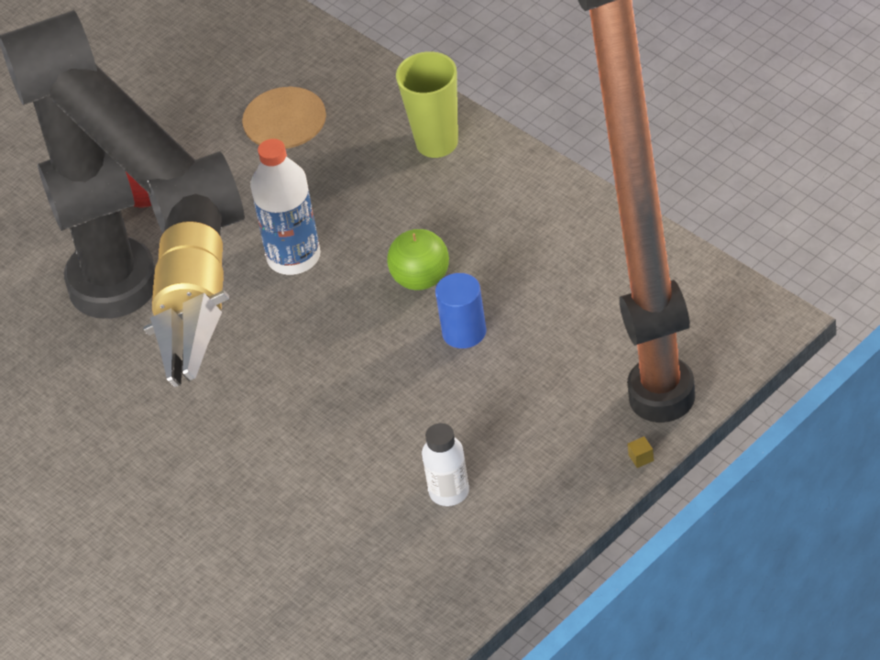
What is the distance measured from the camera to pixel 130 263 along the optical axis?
12.650 feet

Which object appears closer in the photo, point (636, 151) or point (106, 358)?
point (636, 151)

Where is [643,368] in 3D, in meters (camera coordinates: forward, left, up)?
(3.645, -0.219, -0.042)

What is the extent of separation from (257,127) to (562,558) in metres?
0.751

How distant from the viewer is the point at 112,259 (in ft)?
12.551

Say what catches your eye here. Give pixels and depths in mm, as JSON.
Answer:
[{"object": "bottle", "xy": [445, 466], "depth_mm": 3588}]

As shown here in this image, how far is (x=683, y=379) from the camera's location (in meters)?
3.673

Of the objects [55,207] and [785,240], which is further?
[785,240]

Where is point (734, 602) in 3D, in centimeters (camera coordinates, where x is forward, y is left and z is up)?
(343.8, -29.8, -27.6)

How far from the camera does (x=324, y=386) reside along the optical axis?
148.32 inches

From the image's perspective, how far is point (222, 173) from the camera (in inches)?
143.22

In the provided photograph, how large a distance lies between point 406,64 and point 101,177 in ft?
1.344

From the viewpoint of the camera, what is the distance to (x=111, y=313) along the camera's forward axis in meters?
3.856

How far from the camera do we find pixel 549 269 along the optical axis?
12.615 feet

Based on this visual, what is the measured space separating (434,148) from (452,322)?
297mm

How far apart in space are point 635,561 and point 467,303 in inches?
21.83

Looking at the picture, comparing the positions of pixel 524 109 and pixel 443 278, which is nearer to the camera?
pixel 443 278

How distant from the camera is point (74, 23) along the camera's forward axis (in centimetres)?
363.6
